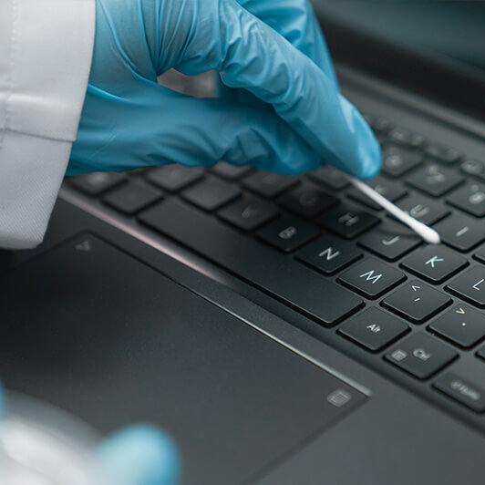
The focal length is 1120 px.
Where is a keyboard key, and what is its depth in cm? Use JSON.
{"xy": [253, 263], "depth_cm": 37.7}
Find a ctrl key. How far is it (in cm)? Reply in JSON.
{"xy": [421, 356], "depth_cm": 33.5}
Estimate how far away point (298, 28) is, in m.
0.396
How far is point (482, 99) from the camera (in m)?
0.458
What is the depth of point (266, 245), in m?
0.385
